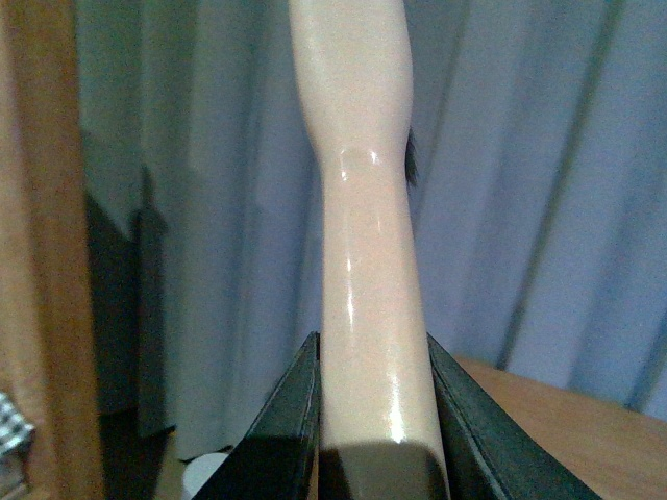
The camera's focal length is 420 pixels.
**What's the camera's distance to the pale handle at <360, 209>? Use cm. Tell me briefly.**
Looks like 9.7 cm.

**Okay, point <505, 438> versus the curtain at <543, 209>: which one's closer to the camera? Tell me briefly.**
It looks like point <505, 438> is nearer.

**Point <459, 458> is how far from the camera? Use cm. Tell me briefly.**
It's about 7.2 cm away.

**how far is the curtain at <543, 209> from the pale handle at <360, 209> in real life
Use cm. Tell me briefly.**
approx 58.7 cm

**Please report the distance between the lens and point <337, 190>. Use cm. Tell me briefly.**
It's about 10.1 cm away.

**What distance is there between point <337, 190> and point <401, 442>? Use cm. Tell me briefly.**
~5.7 cm

